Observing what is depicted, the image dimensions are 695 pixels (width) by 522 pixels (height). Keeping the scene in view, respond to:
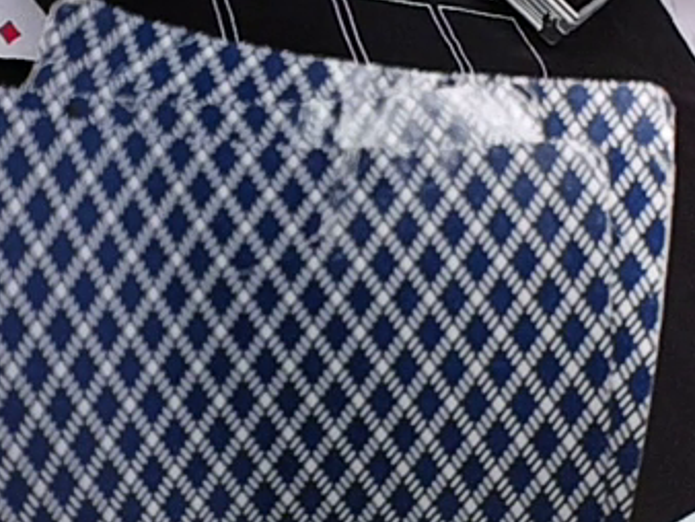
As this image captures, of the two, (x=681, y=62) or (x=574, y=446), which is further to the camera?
(x=681, y=62)

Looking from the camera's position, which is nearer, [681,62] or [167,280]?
[167,280]

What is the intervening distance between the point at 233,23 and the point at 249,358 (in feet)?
1.102

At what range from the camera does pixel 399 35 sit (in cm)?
41.2

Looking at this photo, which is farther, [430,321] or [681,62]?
[681,62]

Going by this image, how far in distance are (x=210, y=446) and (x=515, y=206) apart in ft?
0.107

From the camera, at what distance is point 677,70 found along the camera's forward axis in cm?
56.8

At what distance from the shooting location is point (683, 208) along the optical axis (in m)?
0.469

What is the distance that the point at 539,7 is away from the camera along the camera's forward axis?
0.457 meters

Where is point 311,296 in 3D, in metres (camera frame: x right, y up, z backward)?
(-0.003, -0.003, -0.055)

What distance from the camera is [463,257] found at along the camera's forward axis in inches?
2.32

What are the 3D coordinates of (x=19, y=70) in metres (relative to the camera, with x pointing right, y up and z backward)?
(-0.146, 0.084, -0.280)

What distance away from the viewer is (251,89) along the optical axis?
0.055 meters

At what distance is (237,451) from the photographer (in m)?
0.054

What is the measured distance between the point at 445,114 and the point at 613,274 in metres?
0.021

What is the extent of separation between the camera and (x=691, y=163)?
50.2 centimetres

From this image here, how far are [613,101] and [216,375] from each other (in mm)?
42

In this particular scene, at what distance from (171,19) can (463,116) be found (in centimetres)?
31.7

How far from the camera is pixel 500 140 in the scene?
6.1cm

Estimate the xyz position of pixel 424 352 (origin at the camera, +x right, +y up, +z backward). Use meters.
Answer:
(0.006, -0.008, -0.058)

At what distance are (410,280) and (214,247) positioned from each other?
1.6 centimetres
